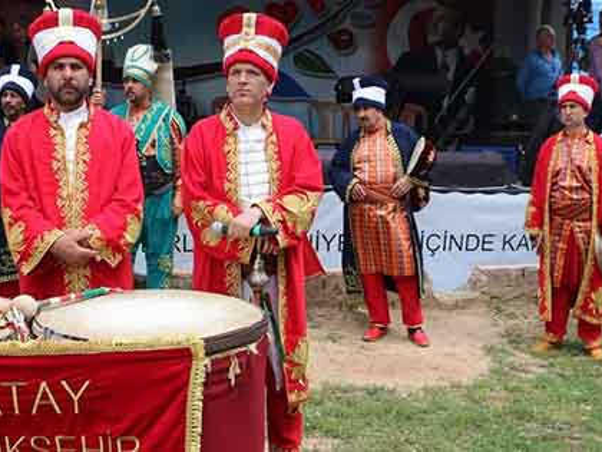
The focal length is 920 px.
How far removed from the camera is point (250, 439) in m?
3.01

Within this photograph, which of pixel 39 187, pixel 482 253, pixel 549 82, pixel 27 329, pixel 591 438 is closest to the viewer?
pixel 27 329

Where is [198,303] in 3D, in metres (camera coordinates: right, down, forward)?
(-0.35, 0.26, 3.12)

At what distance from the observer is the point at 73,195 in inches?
148

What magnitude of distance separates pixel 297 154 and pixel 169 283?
7.82ft

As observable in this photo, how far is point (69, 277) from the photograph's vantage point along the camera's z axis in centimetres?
376

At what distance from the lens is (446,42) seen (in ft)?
39.9

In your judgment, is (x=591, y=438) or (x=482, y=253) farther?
(x=482, y=253)

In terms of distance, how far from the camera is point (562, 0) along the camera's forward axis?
11002 mm

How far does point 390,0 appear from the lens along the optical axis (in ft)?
39.8

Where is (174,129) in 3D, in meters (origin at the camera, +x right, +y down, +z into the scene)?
(-0.80, -0.61, 5.85)

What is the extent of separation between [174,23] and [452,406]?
26.3 ft

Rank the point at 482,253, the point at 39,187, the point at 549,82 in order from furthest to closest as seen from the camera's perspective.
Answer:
the point at 549,82, the point at 482,253, the point at 39,187

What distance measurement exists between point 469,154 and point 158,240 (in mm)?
4315

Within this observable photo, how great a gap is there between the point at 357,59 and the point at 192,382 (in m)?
10.1

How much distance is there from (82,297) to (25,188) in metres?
0.86

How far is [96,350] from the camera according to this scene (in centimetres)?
260

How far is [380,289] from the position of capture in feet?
21.6

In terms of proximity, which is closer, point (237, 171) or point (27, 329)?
point (27, 329)

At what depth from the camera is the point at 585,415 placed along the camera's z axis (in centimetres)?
491

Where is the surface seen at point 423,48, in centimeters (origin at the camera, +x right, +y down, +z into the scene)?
(162, -236, 1209)

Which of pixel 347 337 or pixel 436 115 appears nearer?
pixel 347 337

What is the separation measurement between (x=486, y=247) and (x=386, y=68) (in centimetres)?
511
